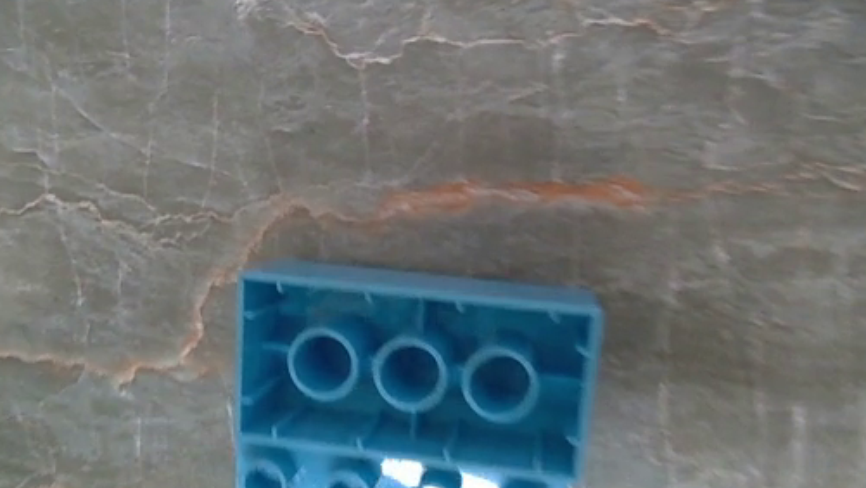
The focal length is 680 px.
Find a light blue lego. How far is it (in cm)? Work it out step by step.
Position in the image: (412, 412)
Endpoints: (238, 423), (582, 459)
Span in the image = √((582 - 238)² + (459 - 423)²) = 346 px
True span ≈ 6.3 cm
Depth = focal length · true span / span in the image = 680 · 6.3 / 346 = 12.4 cm
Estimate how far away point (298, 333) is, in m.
0.12
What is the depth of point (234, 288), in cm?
14.5
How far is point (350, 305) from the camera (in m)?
0.12
